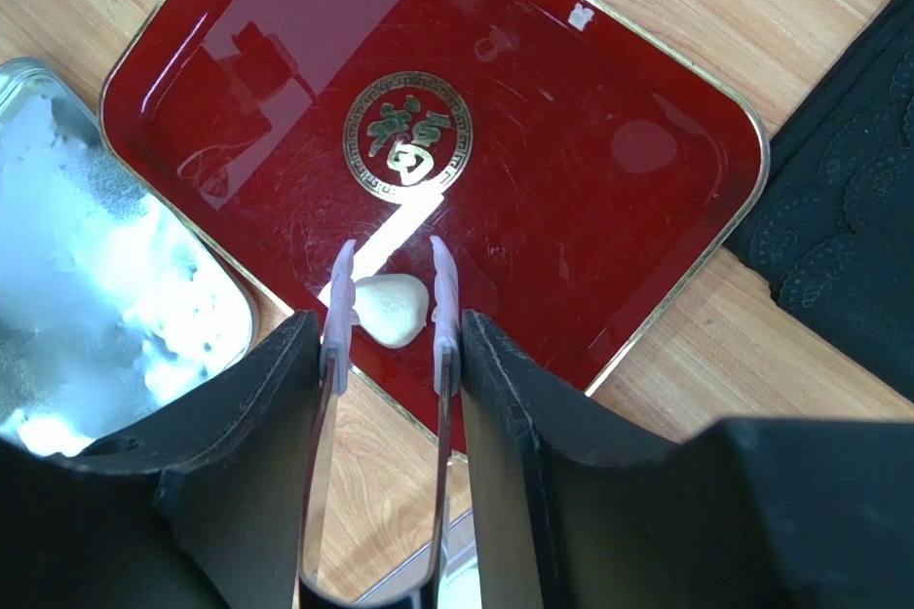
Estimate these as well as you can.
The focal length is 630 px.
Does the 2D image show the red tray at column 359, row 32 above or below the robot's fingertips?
above
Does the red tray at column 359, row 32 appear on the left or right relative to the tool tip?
left
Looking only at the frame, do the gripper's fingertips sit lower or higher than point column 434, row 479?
higher
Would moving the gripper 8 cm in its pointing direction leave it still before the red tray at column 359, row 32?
yes
